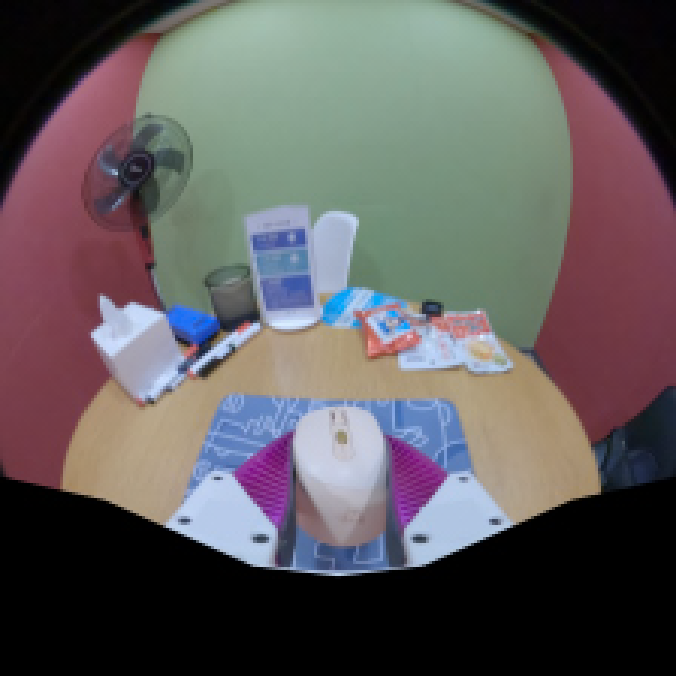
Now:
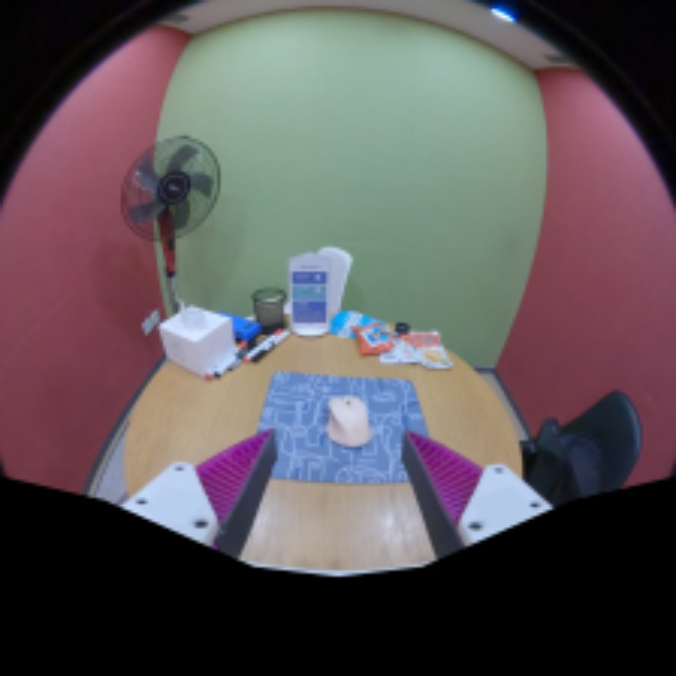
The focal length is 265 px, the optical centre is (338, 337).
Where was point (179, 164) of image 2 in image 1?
[142, 143]
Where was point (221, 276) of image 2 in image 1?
[214, 261]
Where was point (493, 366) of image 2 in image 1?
[532, 346]
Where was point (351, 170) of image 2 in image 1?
[350, 123]
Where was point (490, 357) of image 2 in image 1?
[529, 335]
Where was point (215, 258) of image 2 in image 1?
[205, 242]
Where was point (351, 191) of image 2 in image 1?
[353, 147]
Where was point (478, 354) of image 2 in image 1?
[516, 332]
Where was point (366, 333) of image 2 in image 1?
[376, 320]
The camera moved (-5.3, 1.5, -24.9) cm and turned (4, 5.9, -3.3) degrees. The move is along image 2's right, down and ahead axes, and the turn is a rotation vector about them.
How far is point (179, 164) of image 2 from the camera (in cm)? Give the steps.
Match in image 1: (142, 143)
Lens distortion: too large to triangulate
Depth by eye ≈ 70.7 cm
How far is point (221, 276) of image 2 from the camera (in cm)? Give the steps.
Match in image 1: (214, 261)
Lens distortion: too large to triangulate
Depth by eye ≈ 140.4 cm
